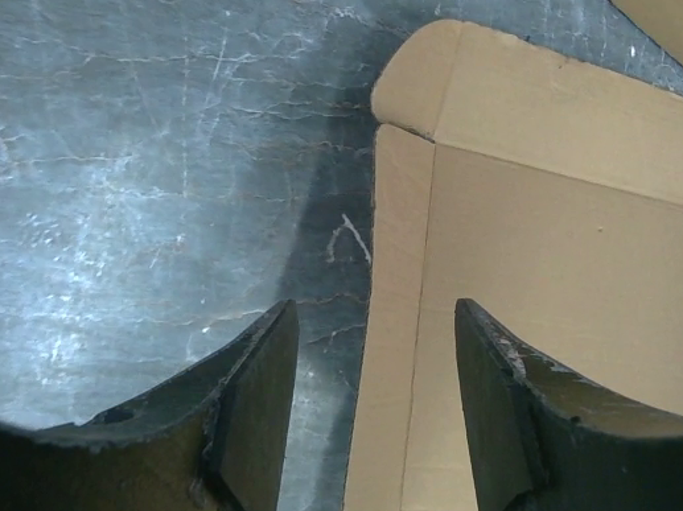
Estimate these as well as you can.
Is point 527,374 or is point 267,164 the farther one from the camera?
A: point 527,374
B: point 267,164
B: point 267,164
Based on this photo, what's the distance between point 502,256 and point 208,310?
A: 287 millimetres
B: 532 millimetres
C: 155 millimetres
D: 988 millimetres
C: 155 millimetres
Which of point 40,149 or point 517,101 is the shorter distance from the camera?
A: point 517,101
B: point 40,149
B: point 40,149
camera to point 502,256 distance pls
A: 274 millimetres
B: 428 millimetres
A: 274 millimetres
